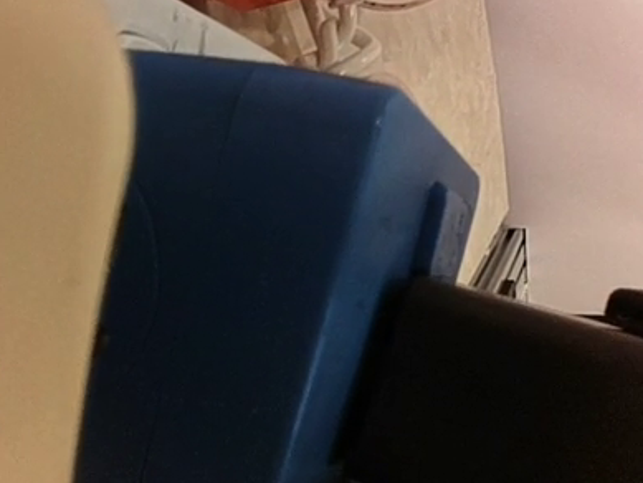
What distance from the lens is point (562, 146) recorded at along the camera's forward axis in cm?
62.1

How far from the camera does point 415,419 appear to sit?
0.210ft

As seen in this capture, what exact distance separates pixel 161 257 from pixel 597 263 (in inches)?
28.15

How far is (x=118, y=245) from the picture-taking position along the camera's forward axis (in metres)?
0.06

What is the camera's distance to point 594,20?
54.6 centimetres

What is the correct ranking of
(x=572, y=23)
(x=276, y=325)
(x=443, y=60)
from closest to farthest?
(x=276, y=325) < (x=443, y=60) < (x=572, y=23)

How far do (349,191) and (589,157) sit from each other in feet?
2.10

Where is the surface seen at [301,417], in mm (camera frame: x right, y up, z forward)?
(-2, -17, 55)

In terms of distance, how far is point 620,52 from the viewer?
546 mm

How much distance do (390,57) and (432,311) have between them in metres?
0.28

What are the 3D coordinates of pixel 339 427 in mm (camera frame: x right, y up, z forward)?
(2, -21, 63)

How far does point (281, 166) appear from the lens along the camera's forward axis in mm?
56

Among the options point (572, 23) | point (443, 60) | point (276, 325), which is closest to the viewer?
point (276, 325)

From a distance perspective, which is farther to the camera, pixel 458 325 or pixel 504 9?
pixel 504 9

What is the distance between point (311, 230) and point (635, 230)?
0.69 m

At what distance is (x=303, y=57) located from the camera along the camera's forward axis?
210mm

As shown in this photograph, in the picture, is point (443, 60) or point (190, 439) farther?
point (443, 60)

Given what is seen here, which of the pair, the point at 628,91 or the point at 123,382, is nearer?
the point at 123,382

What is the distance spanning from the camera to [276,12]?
0.20 metres

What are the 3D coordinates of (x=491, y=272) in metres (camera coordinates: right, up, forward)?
(0.175, -0.033, 0.584)

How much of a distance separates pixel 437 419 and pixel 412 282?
16 mm

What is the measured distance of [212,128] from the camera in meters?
0.06
